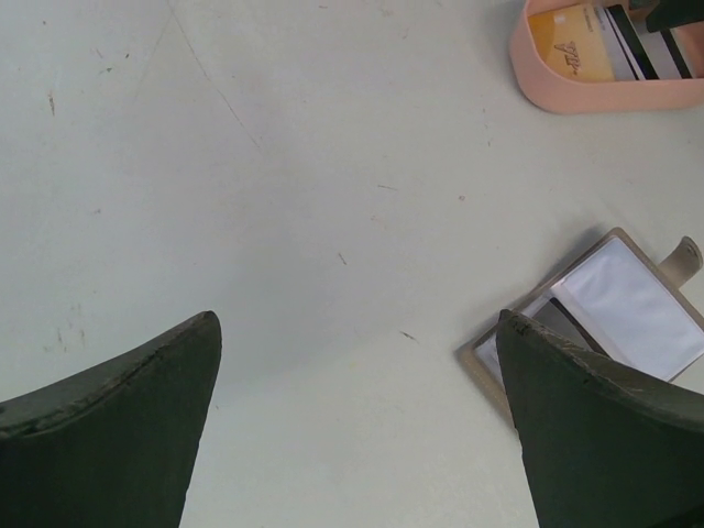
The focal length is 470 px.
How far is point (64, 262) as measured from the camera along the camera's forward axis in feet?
1.06

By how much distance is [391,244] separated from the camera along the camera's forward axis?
0.34 m

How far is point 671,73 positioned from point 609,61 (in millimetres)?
72

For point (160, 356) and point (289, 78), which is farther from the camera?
point (289, 78)

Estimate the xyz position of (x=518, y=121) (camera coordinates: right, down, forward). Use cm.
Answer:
(13.9, -11.8, 38.9)

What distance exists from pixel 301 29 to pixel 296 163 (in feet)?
0.43

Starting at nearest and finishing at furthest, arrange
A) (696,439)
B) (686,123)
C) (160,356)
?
(696,439), (160,356), (686,123)

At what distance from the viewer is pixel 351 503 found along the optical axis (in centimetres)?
28.5

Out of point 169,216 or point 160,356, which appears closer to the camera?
point 160,356

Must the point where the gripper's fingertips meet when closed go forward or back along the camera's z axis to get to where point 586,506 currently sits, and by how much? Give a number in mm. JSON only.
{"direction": "back", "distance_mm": 60}

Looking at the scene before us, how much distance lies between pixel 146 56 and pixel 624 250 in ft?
1.29

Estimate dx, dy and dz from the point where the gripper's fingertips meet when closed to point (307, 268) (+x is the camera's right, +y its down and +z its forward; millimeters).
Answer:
(-33, -15, 184)

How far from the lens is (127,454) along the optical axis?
3.55 inches

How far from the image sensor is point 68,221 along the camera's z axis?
332 millimetres

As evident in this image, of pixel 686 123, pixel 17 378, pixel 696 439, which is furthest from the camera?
pixel 686 123

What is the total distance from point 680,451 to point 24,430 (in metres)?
0.09

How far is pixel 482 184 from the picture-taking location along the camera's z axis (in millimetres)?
366

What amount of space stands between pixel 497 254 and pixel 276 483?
217 mm

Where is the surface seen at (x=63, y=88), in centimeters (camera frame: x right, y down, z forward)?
(-22.3, -13.5, 36.7)

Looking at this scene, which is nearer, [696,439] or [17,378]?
[696,439]

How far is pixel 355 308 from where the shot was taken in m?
0.33

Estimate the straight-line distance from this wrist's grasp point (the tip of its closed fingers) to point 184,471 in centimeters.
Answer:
6.3

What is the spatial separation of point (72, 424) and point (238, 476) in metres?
0.24

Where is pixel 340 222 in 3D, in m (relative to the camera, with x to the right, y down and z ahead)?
(-0.008, -0.030, 0.347)

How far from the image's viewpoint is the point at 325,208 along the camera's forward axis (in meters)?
0.35

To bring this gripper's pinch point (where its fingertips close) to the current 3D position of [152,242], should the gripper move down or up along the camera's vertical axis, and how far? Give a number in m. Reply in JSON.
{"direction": "up", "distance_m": 0.033}

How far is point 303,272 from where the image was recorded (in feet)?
1.09
